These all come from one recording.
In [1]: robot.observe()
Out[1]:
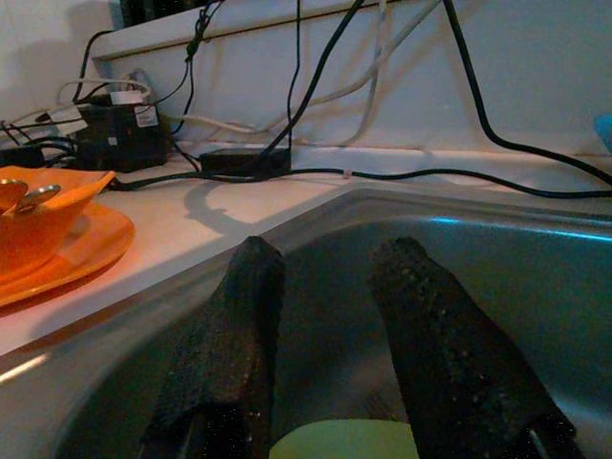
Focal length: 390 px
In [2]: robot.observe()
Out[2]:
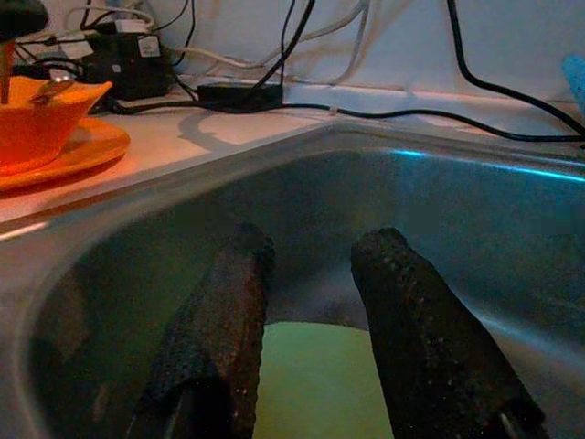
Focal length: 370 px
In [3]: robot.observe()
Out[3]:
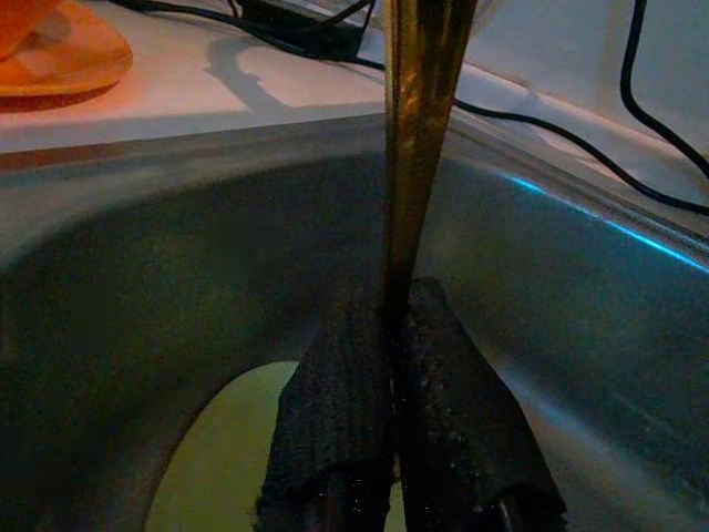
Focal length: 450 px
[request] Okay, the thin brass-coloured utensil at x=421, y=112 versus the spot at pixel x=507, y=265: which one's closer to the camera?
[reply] the thin brass-coloured utensil at x=421, y=112
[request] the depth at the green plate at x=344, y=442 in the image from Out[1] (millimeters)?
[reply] 294 millimeters
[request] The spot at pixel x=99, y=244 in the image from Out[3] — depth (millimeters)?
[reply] 170 millimeters
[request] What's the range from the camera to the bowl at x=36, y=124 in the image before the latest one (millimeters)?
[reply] 255 millimeters
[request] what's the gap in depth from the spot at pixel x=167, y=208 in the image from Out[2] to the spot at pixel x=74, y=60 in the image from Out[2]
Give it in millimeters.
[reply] 364 millimeters
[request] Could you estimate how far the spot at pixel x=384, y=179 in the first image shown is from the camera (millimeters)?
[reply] 448 millimeters
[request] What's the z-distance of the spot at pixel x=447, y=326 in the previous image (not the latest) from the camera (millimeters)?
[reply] 64 millimeters
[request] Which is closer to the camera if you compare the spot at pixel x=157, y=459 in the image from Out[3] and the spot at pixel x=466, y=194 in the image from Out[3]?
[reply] the spot at pixel x=157, y=459 in the image from Out[3]
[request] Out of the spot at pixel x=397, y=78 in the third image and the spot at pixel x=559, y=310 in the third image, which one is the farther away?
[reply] the spot at pixel x=559, y=310 in the third image
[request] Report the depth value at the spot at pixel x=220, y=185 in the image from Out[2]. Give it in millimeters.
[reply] 286 millimeters
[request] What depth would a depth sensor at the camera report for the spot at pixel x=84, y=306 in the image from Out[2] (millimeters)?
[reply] 190 millimeters
